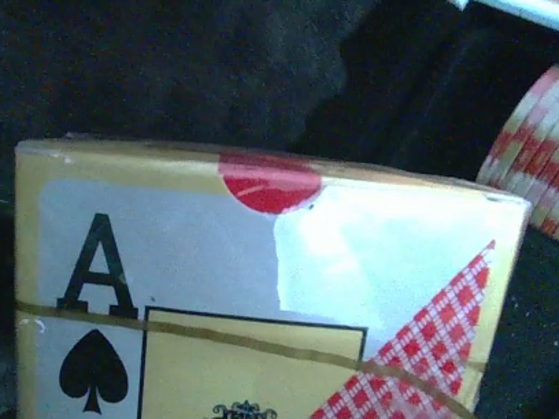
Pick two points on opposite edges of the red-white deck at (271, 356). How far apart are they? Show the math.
Physical size ≈ 6.2 cm
Endpoints: (17, 356), (488, 356)
Size in pixels = 488 − 17 = 471 px
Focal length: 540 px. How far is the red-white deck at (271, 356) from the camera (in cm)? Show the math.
Depth = focal length × physical size / size in pixels = 540 × 6.2 / 471 = 7.1 cm
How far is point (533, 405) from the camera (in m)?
0.157
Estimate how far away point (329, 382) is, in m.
0.070
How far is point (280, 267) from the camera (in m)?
0.067
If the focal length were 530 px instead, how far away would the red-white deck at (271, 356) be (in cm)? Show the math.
Depth = focal length × physical size / size in pixels = 530 × 6.2 / 471 = 7.0 cm
